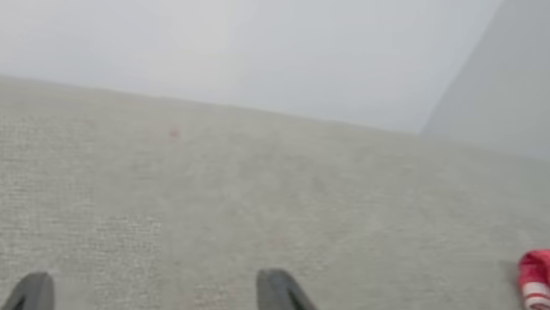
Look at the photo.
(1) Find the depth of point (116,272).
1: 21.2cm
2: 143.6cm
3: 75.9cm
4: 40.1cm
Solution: 1
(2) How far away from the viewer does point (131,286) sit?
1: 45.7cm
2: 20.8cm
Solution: 2
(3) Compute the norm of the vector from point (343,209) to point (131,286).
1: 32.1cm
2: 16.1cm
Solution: 2
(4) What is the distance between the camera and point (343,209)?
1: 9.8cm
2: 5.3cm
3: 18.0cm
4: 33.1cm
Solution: 4
